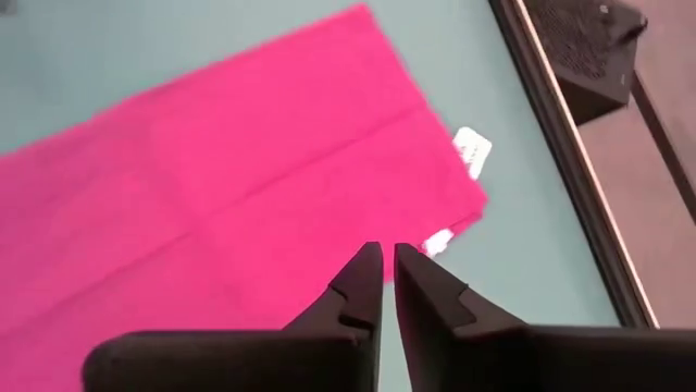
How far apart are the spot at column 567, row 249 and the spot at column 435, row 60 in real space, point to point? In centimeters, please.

23.1 cm

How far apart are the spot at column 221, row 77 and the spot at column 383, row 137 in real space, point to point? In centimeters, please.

15.8 cm

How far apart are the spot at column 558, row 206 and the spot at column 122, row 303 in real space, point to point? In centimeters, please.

39.5 cm

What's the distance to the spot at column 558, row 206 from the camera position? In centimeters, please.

Estimated at 35.0 cm.

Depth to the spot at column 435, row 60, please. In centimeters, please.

Roughly 36.5 cm.

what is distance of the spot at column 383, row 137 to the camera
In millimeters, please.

Close to 334 mm.

